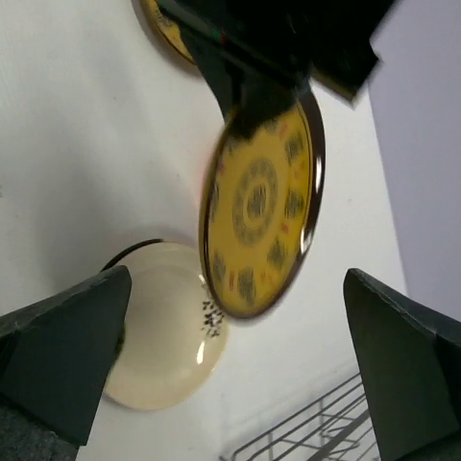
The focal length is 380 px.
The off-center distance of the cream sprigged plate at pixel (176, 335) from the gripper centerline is 3 inches to the left.
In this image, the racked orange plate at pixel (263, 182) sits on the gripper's right.
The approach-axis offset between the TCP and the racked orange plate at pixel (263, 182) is 4 inches.
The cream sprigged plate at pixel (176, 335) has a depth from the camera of 15 inches.
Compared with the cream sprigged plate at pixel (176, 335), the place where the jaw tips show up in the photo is higher.
